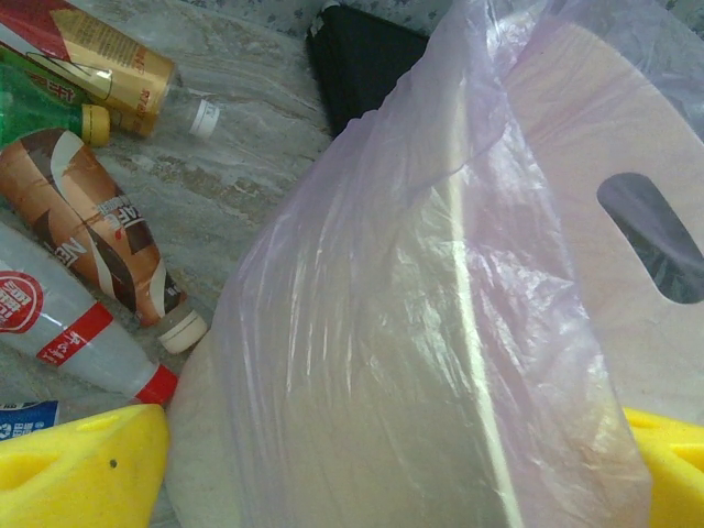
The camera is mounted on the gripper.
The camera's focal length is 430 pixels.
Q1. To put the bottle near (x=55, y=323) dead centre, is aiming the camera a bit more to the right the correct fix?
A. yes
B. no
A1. B. no

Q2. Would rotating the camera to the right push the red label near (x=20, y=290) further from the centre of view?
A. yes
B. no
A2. A. yes

